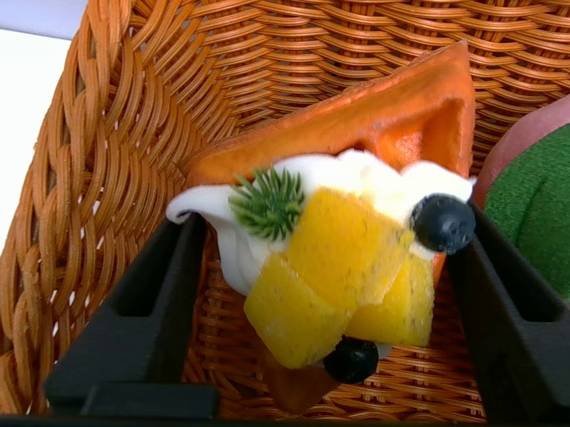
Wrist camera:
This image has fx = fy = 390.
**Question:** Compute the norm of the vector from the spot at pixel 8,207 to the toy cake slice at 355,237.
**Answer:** 17.9 cm.

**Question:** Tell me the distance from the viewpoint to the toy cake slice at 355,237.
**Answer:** 8.2 cm.

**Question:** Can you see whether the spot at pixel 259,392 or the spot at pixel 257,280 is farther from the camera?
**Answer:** The spot at pixel 259,392.

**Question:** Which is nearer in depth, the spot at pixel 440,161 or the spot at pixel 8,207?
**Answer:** The spot at pixel 440,161.

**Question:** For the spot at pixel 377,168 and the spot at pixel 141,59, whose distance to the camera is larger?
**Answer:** The spot at pixel 141,59.

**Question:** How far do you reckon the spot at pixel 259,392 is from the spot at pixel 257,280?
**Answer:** 8.1 cm.

